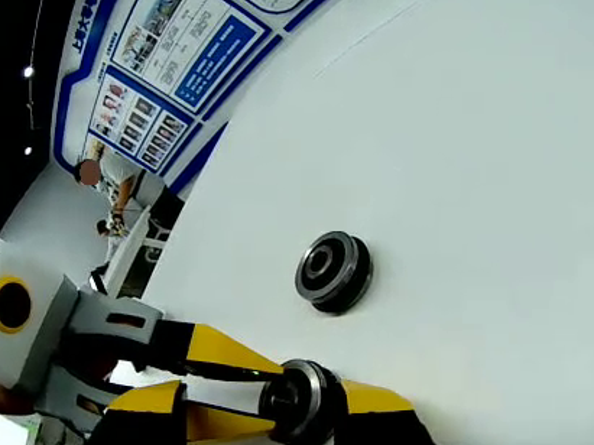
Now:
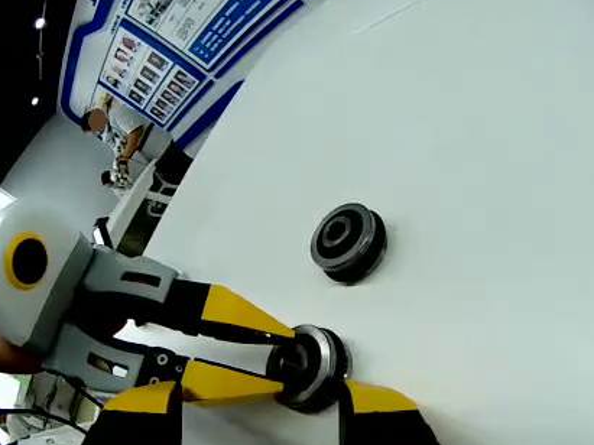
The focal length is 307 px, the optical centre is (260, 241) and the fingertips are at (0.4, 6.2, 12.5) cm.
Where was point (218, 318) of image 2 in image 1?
[204, 358]
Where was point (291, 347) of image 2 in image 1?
[281, 383]
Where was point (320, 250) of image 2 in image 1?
[304, 283]
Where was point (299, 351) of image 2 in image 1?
[290, 387]
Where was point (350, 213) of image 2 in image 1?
[331, 241]
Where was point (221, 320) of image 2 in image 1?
[207, 359]
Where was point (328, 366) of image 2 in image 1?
[319, 399]
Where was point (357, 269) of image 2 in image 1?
[343, 298]
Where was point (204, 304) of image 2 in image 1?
[189, 343]
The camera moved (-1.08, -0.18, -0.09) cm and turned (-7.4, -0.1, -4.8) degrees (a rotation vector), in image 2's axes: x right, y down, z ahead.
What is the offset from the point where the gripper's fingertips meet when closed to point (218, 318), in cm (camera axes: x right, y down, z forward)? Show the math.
In image 1: (204, 358)
Lens distortion: too large to triangulate
Depth ≈ 14.3 cm
Right of the camera = (x - centre x) × depth / focal length = (218 - 260) × 14.3 / 307 = -2.0 cm
Down from the camera = (y - centre y) × depth / focal length = (318 - 241) × 14.3 / 307 = 3.6 cm
Offset = (right, down, depth) - fingertips = (-2.0, 3.6, 14.3) - (0.4, 6.2, 12.5) = (-2.4, -2.6, 1.8) cm
Between the fingers? no
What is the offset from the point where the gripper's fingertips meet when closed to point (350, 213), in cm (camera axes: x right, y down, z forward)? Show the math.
In image 1: (331, 241)
Lens distortion: too large to triangulate
Depth ≈ 16.5 cm
Right of the camera ≈ 5.0 cm
Down from the camera ≈ -1.6 cm
Offset = (right, down, depth) - fingertips = (5.0, -1.6, 16.5) - (0.4, 6.2, 12.5) = (4.6, -7.8, 4.0) cm
Between the fingers? no
